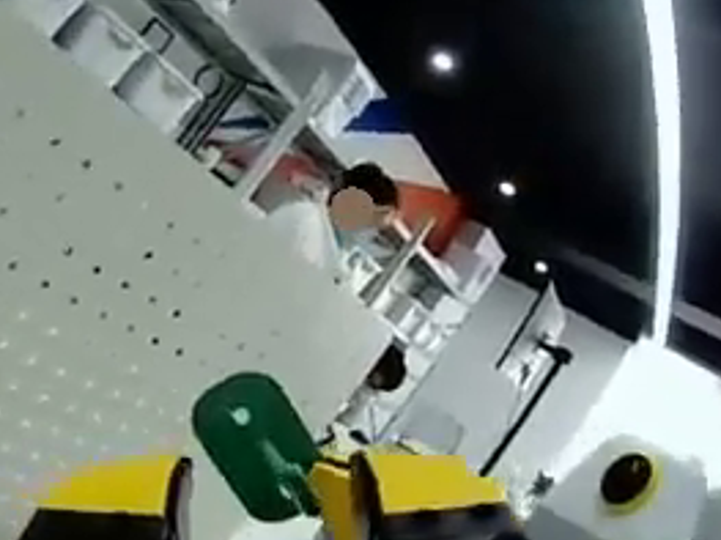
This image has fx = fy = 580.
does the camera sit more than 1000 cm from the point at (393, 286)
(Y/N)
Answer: N
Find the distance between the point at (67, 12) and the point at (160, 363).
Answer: It's about 195.8 cm.
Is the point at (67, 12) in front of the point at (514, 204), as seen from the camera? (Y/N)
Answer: Y
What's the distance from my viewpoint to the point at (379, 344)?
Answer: 61.6 cm.
